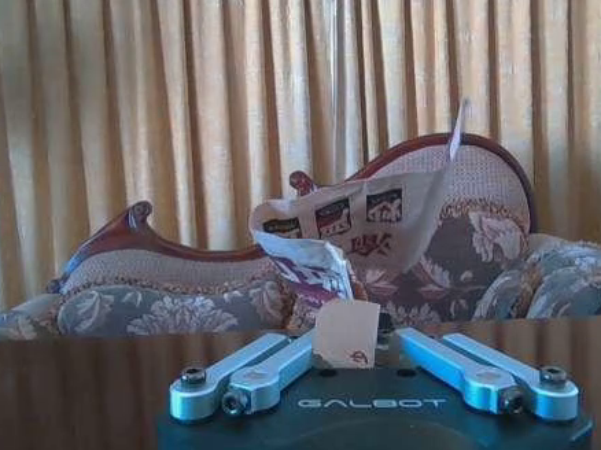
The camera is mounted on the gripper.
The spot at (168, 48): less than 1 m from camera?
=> no
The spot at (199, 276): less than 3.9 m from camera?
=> yes
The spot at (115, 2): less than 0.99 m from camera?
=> no
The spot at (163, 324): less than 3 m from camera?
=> yes
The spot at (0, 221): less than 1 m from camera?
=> no
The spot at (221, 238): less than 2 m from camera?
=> no
